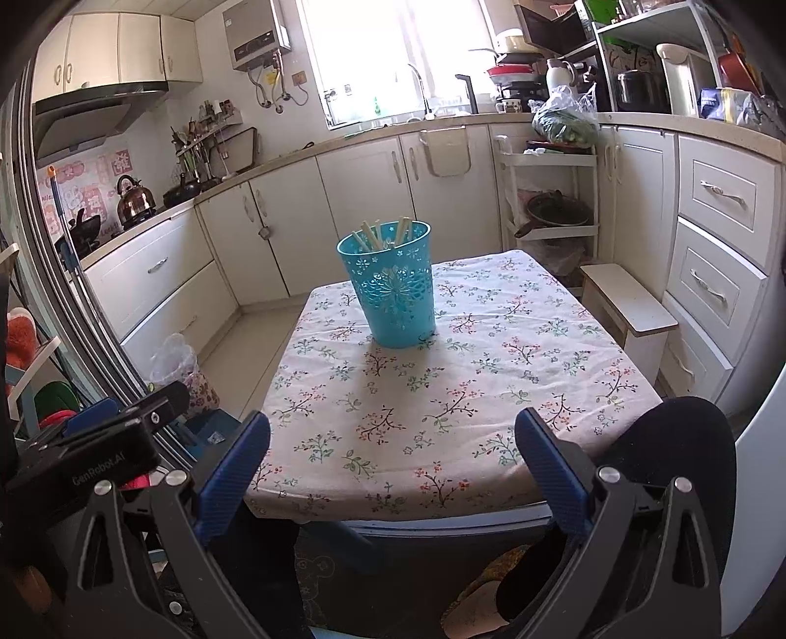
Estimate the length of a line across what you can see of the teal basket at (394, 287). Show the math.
Actual size: about 10.4 cm
Edge pixels: (357, 296), (431, 279)
Apparent size = sqrt((431 - 357)^2 + (296 - 279)^2) = 76 px
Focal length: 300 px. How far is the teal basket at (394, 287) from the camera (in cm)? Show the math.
Depth = focal length * actual size / apparent size = 300 * 10.4 / 76 = 41.1 cm
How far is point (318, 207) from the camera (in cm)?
126.0
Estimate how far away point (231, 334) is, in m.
1.521
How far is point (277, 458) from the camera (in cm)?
31.1
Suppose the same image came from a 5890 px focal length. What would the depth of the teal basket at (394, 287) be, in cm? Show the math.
Depth = focal length * actual size / apparent size = 5890 * 10.4 / 76 = 806.0 cm
